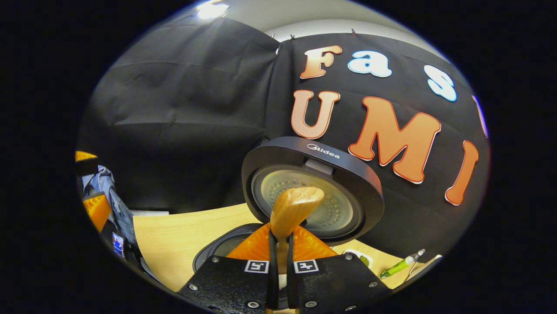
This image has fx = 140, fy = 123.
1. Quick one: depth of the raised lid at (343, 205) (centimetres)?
15.2 centimetres
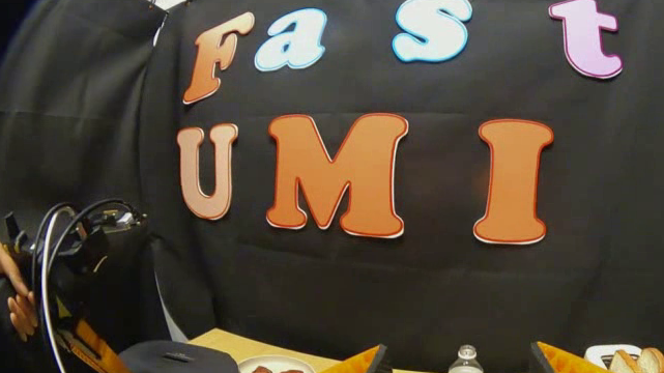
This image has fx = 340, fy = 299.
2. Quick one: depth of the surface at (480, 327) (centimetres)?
63.3 centimetres
